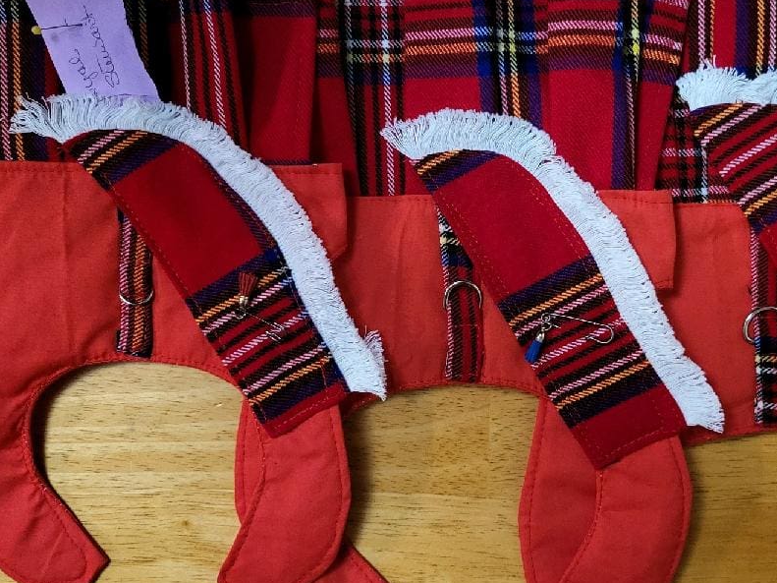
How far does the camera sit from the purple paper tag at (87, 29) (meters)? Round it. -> 0.60
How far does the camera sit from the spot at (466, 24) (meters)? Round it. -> 0.63
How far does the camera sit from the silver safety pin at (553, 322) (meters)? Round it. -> 0.61
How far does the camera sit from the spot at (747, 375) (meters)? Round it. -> 0.64
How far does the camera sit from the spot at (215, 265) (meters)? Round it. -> 0.60
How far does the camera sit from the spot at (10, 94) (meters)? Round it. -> 0.61
